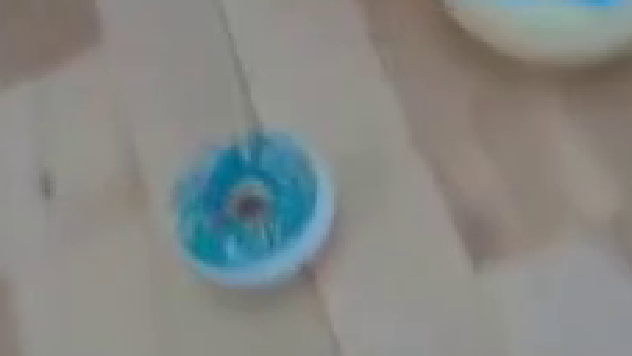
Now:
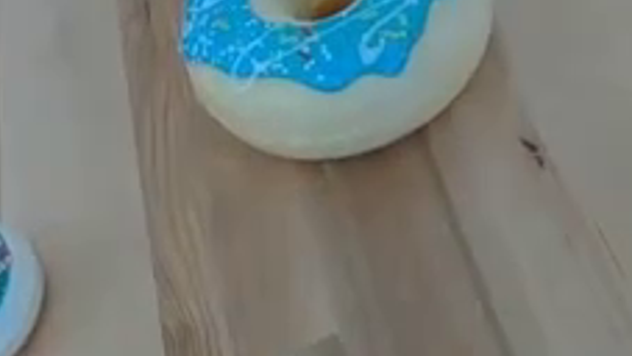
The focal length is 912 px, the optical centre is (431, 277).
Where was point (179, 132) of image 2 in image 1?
[421, 47]
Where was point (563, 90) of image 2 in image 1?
out of view
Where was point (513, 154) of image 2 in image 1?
out of view
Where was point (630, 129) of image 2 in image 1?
out of view
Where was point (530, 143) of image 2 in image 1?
out of view
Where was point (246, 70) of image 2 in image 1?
out of view
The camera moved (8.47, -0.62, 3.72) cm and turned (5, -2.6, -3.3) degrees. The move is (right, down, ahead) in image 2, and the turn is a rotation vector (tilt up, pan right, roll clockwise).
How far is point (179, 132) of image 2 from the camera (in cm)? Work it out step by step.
Same point in image 1: (421, 47)
Lens distortion: small
Without the rotation = (421, 47) rotated by (-5, 2.6, 3.3) degrees = (473, 131)
Shift in x = 473 - 179 = 294 px
Pixels from centre = 473 - 431 = 42 px
Depth = (focal length * move right - pixels from centre * move ahead) / shift = (912 * 8.47 - 42 * 3.72) / 294 = (7724.64 - 156.24) / 294 = 7568.4 / 294 = 25.7 cm
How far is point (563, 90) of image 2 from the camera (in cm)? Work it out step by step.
Same point in image 1: out of view, so can't triangulate
Depth by eye: about 22.9 cm
